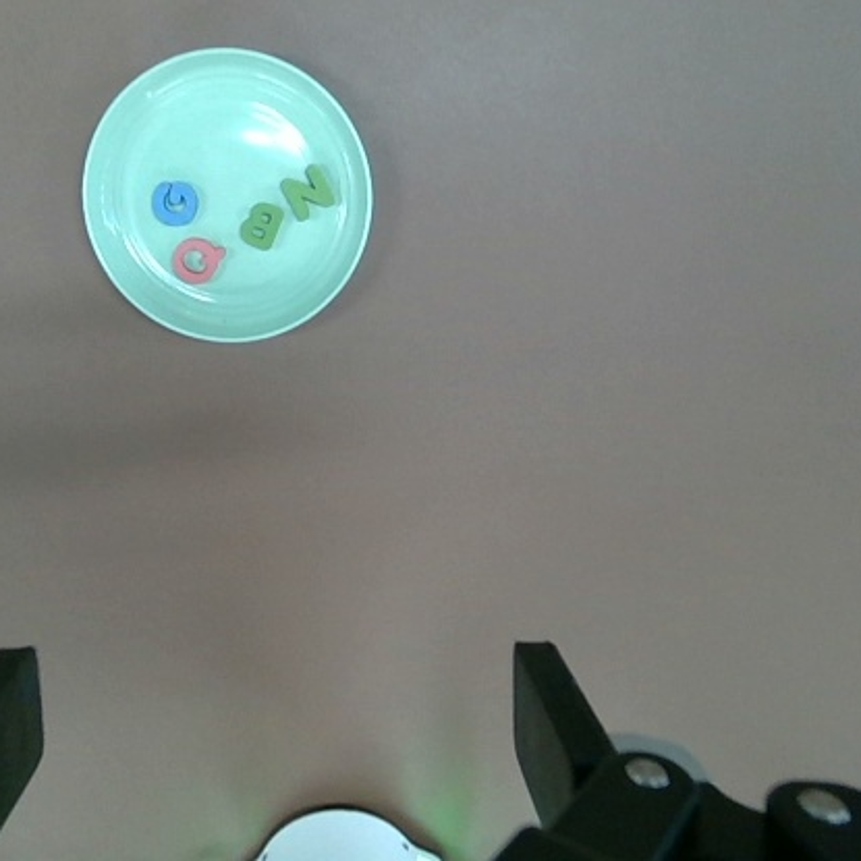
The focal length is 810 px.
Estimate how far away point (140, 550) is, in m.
0.639
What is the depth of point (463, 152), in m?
0.571
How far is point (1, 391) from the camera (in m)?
0.607
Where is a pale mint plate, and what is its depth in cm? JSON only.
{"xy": [227, 187], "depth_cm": 57.0}
